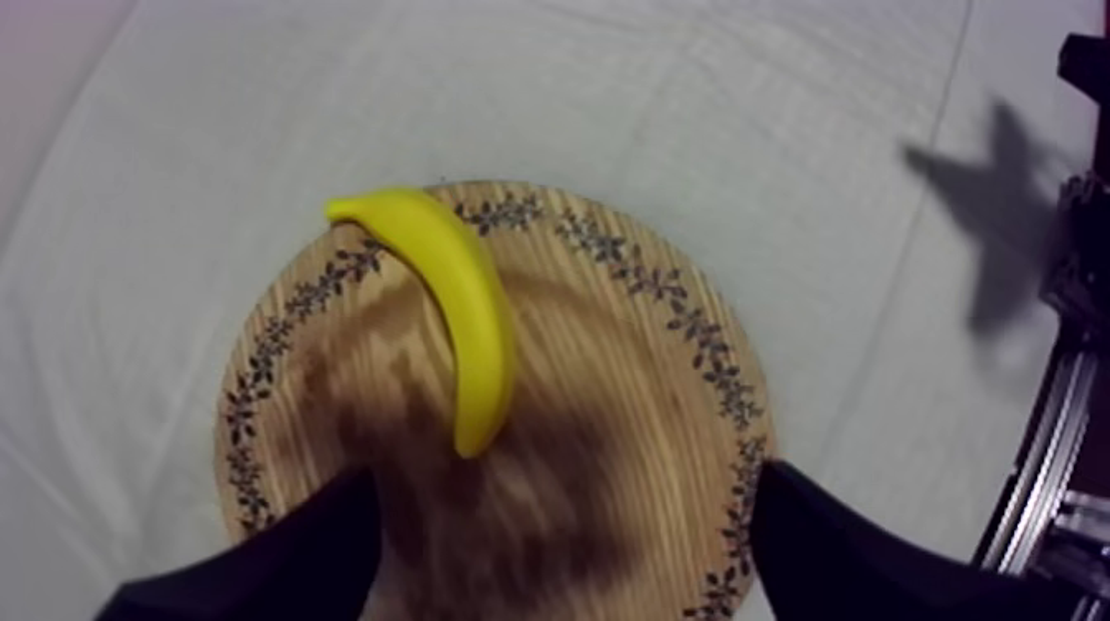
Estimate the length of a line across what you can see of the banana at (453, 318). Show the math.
Actual size ≈ 13.3 cm
Opposite edges: (384, 191), (506, 414)
Apparent size = √((506 − 384)² + (414 − 191)²) = 254 px
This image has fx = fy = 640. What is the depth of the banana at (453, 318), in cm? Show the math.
Distance = focal length × actual size / apparent size = 640 × 13.3 / 254 = 33.5 cm
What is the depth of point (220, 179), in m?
0.367
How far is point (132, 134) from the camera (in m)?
0.373
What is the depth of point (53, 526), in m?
0.362
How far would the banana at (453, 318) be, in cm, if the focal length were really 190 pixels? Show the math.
Distance = focal length × actual size / apparent size = 190 × 13.3 / 254 = 9.9 cm
